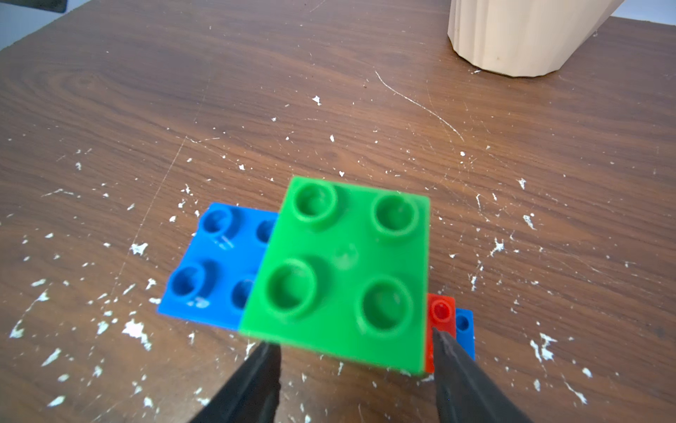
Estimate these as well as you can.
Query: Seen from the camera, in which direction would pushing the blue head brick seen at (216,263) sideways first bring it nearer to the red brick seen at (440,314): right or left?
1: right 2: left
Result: 1
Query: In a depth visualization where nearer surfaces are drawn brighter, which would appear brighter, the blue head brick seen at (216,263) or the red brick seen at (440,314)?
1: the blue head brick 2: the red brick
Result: 1
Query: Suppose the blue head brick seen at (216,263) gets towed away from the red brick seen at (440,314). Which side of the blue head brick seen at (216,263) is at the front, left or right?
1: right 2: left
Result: 2
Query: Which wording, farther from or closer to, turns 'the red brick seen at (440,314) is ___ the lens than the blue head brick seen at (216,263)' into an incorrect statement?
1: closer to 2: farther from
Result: 1
